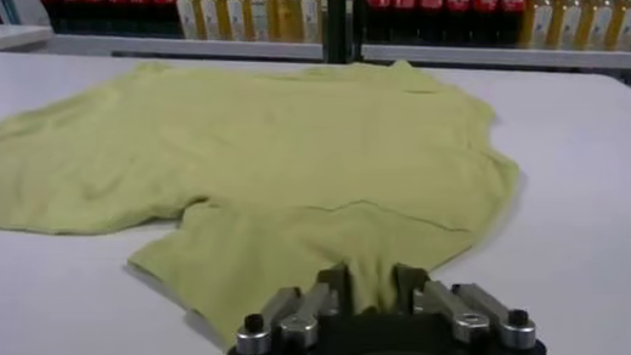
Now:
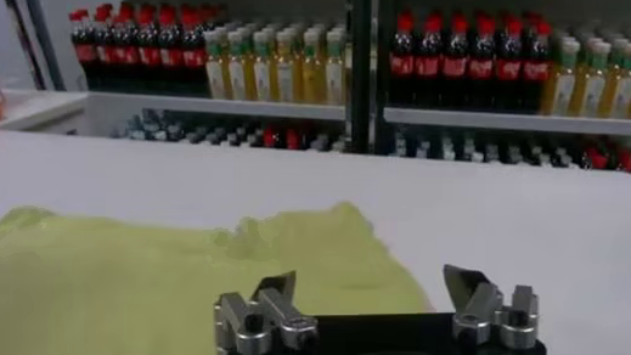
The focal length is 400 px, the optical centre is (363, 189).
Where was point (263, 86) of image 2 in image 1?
[237, 24]
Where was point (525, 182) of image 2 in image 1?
[498, 83]
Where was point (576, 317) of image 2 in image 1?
[540, 169]
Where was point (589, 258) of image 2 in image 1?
[555, 131]
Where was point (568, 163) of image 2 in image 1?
hidden
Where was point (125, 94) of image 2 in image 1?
[93, 35]
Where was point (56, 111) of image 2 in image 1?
[11, 39]
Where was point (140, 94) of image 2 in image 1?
[110, 35]
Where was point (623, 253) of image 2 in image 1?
[589, 128]
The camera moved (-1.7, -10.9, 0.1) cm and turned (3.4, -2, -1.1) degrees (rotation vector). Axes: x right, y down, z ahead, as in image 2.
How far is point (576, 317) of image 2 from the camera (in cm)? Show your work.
In image 1: (540, 169)
Lens distortion: small
Corrected for the turn = (540, 169) rotated by (-3.4, 2, 1.1) degrees = (557, 196)
Parallax in y = 196 − 317 = -121 px
Pixels from centre = 196 − 189 = 7 px
Depth = (focal length × move down − pixels from centre × move ahead) / parallax = (400 × (-10.9) − 7 × 0.1) / (-121) = (-4360 − 0.7) / (-121) = -4360.7 / (-121) = 36.0 cm
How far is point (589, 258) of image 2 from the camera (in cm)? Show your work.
In image 1: (555, 131)
Lens distortion: small
Corrected for the turn = (555, 131) rotated by (-3.4, 2, 1.1) degrees = (572, 158)
Parallax in y = 158 − 258 = -100 px
Pixels from centre = 158 − 189 = -31 px
Depth = (focal length × move down − pixels from centre × move ahead) / parallax = (400 × (-10.9) − (-31) × 0.1) / (-100) = (-4360 − (-3.1)) / (-100) = -4356.9 / (-100) = 43.6 cm
